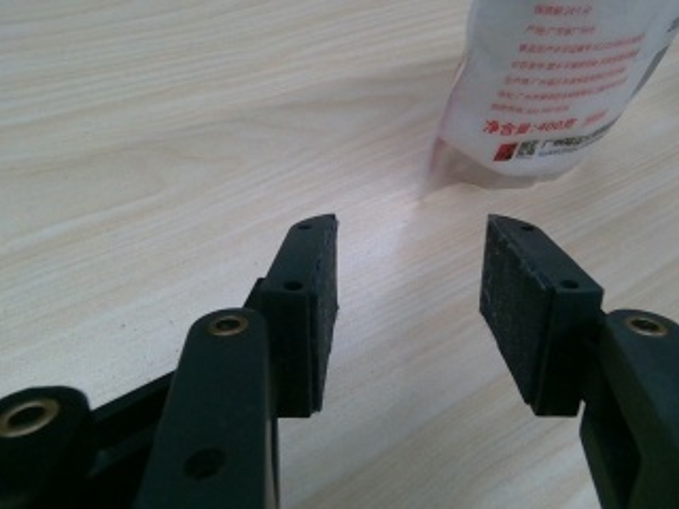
quick q: the spot at pixel [660, 234] farther from cam than the pouch at [556, 73]?

yes

camera to the spot at pixel [317, 253] distance pls

Depth: 94 millimeters.

the spot at pixel [518, 244] further than 170 millimeters from cam

no

From where this photo was taken, how far away is the spot at pixel [247, 365]?

About 66 millimeters.

I'm trying to figure out if the spot at pixel [667, 128] or the spot at pixel [663, 293] is closer to the camera. Which?

That would be the spot at pixel [663, 293].

dist the spot at pixel [660, 234] to the pouch at [556, 73]?

I'd say 96 millimeters.

What depth does the camera see the spot at pixel [88, 24] at?

Somewhere near 243 millimeters.

